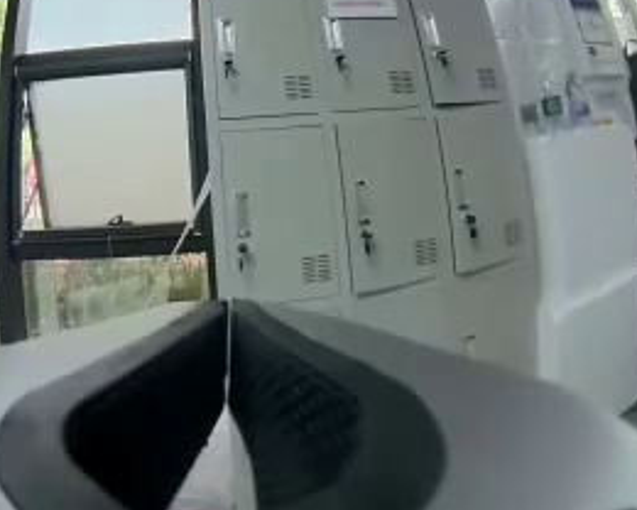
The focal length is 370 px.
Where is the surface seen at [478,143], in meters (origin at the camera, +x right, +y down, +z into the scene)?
(0.458, -0.284, 1.008)

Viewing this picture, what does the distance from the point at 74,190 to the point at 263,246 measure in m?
1.107

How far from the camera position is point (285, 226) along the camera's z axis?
88.6cm

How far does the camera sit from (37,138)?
1321 millimetres

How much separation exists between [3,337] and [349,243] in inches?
57.59

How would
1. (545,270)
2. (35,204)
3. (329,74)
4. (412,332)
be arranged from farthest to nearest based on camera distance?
(35,204) → (545,270) → (412,332) → (329,74)

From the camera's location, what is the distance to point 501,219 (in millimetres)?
1049

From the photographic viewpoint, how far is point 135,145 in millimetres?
1445

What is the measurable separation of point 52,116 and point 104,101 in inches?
10.46

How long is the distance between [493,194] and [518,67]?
0.421 meters

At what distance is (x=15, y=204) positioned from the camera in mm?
1272

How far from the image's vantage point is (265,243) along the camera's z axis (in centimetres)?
87.8

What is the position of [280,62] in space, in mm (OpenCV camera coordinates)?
(-80, -469, 830)

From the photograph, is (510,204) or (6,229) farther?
(6,229)

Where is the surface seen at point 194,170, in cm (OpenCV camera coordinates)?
(-51.3, -33.7, 146.9)

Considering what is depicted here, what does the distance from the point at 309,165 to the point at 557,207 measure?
73.9cm

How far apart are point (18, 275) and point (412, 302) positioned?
1552 mm

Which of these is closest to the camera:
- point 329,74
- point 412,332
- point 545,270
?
point 329,74

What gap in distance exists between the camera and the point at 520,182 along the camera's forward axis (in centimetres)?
106.0

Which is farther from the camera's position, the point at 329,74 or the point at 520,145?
the point at 520,145

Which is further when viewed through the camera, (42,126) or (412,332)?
(42,126)

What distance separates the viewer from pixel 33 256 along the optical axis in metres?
1.328

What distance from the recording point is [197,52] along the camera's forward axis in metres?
1.368
